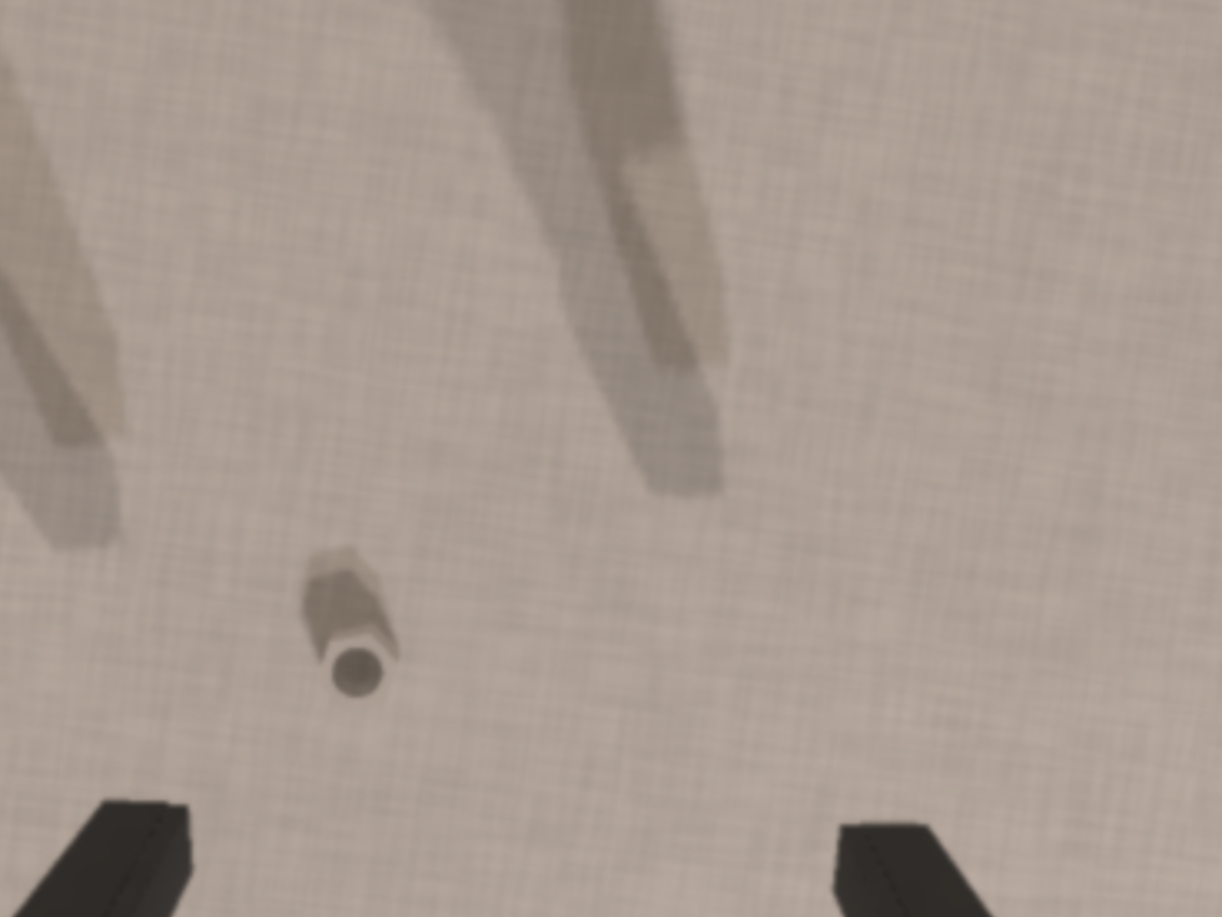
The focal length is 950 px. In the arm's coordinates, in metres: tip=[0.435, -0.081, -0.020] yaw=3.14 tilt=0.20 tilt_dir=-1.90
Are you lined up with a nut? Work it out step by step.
Nut: at (347, 689)
Spot straight below the gripper: (502, 750)
Error right in the picture ≈ -0.021 m
Error up in the picture ≈ 0.009 m
Picture right, in the arm's axes = (cos(yaw), sin(yaw)) = (cos(3.14), sin(3.14)) = (-1.000, 0.002)
Picture up, in the arm's axes = (-sin(yaw), cos(yaw)) = (-0.002, -1.000)
Move = error right × picture right + error up × picture up = -0.021 × (-1.000, 0.002) + 0.009 × (-0.002, -1.000) = (0.021, -0.009) m
New position = tip + move = (0.435, -0.081) + (0.021, -0.009) = (0.456, -0.090) m
Distance to move = √(0.021² + (-0.009)²) = 0.023 m
Lined up (within 0.02 m)? 0.023 ≥ 0.02, so no
